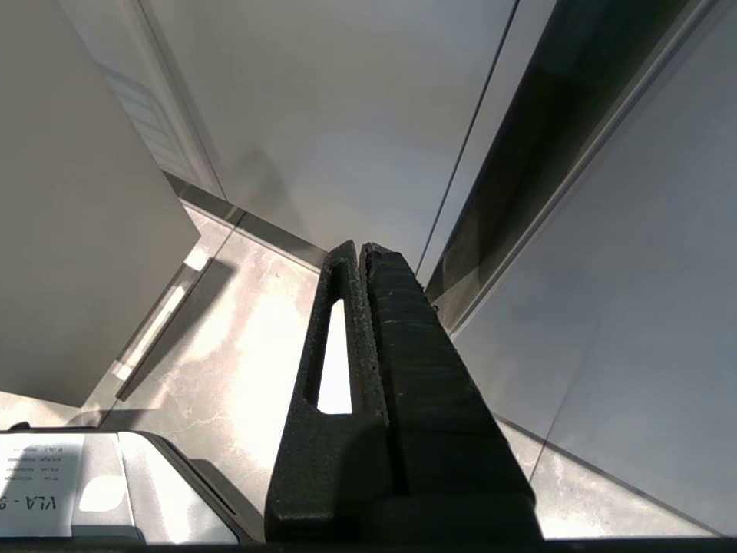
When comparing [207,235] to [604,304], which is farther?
[207,235]

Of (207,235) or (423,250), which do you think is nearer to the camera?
(423,250)

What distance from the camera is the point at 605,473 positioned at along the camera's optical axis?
72.8 centimetres

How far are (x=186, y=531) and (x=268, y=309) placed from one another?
15.56 inches

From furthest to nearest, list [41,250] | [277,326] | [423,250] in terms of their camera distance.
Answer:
[277,326]
[423,250]
[41,250]

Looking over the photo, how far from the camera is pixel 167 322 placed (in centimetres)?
78.0

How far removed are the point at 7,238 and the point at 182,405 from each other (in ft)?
1.35

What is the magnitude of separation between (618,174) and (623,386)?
0.865 feet

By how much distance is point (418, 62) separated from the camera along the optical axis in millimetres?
347

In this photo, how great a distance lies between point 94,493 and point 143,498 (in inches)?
2.00

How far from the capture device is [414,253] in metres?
0.62

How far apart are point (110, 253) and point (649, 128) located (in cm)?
54.2

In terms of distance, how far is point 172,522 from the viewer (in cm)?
45.3

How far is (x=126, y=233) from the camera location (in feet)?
1.85

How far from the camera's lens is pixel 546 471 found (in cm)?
74.5

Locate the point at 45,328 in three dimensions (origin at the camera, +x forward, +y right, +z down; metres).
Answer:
(0.500, -0.353, 0.057)

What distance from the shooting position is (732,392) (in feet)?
1.15

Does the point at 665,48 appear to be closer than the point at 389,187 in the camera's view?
Yes

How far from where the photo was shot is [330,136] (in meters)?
0.47

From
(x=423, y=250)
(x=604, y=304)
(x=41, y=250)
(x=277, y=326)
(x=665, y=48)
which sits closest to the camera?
(x=665, y=48)

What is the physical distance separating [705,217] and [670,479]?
48.0 cm

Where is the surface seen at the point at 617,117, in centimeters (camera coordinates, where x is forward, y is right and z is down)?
(23.4, 11.3, -7.3)

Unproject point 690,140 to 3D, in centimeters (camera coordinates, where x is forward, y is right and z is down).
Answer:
(20.9, 12.9, -5.5)
